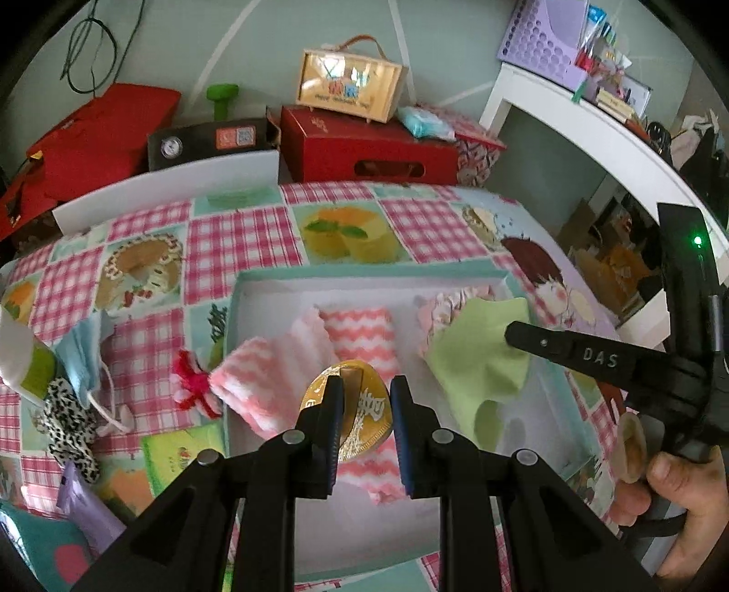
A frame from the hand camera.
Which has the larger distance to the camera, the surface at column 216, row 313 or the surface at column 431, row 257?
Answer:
the surface at column 431, row 257
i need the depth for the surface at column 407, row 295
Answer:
about 27.2 cm
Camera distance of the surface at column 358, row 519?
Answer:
about 15.2 cm
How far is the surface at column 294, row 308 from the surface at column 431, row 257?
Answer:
about 17.2 cm
